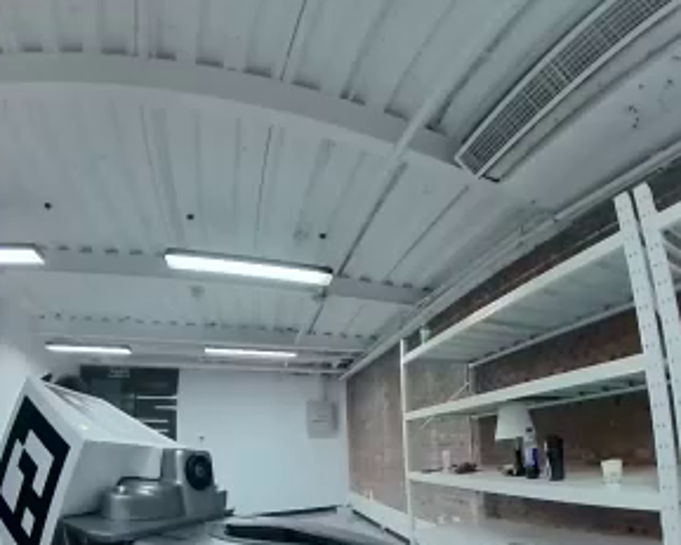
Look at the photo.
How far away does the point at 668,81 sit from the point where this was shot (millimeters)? 1025 mm or so.
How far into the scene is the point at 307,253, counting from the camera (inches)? Somewhere near 137.2 in.
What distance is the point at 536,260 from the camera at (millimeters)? 2286 mm or so.
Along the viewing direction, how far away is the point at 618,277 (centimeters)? Around 115.8 cm.
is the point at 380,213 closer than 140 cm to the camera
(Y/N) N
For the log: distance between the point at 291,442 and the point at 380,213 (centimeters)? 500.4 cm
